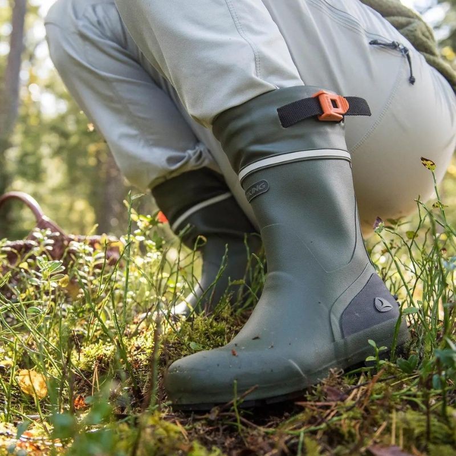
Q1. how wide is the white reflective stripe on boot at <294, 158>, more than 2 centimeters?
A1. no

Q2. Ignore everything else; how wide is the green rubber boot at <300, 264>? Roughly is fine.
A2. 13 centimeters

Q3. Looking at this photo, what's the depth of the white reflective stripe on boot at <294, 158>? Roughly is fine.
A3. 89 centimeters

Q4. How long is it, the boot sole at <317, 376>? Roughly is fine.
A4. 28 centimeters

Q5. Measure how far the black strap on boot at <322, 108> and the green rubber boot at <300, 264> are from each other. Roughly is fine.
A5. 19 centimeters

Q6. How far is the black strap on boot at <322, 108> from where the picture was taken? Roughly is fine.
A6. 90 centimeters

